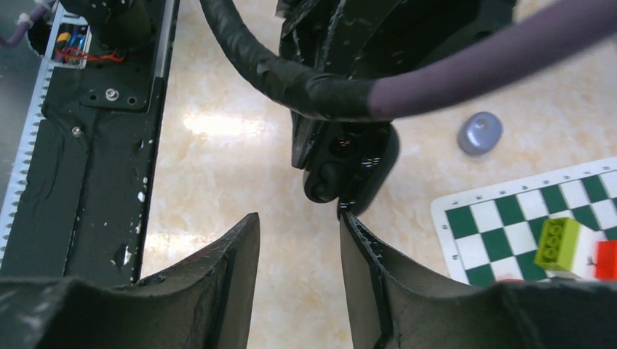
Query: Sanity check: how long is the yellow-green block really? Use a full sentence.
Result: The actual length of the yellow-green block is close to 0.068 metres.
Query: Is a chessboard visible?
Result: yes
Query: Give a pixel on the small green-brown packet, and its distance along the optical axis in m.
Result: I can't find the small green-brown packet in this picture.
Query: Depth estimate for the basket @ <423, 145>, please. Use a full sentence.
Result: I can't see the basket here.
